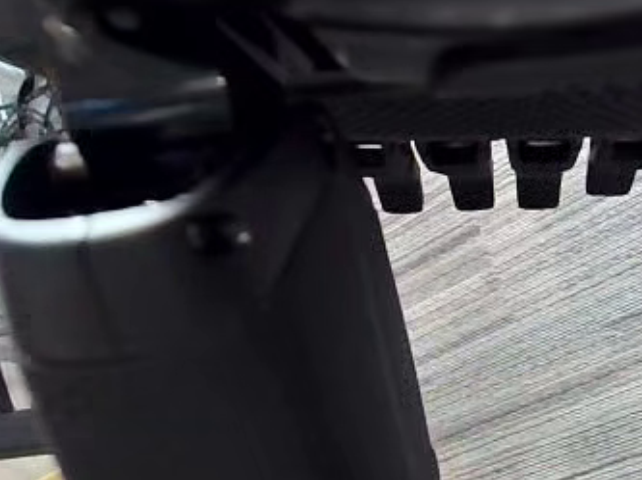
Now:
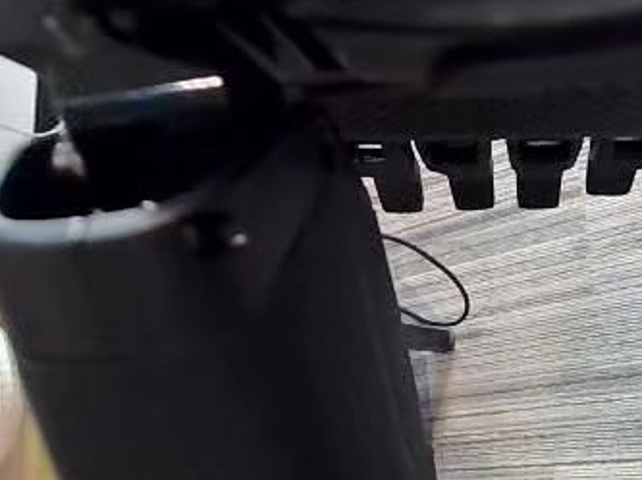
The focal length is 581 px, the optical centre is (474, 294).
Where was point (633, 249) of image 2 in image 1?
[539, 272]
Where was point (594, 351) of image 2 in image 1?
[527, 376]
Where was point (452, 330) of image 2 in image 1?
hidden
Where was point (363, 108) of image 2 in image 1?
on the gripper
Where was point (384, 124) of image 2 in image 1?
on the gripper
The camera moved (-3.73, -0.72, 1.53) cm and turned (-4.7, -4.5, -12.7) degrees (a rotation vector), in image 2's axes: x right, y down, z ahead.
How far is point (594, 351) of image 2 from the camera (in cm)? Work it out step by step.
In image 1: (527, 376)
Lens distortion: small
With the camera's turn undone = (527, 376) rotated by (4.7, 4.5, 12.7) degrees = (558, 343)
Parallax in x = 558 - 594 = -36 px
Pixels from centre = 558 - 474 = 84 px
Depth = (focal length * move right - pixels from centre * move ahead) / parallax = (581 * (-3.73) - 84 * 1.53) / (-36) = (-2167.13 - 128.52) / (-36) = -2295.65 / (-36) = 63.8 cm
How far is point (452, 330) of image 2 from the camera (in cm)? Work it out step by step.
In image 1: hidden, so can't triangulate
Depth by eye: about 72.0 cm
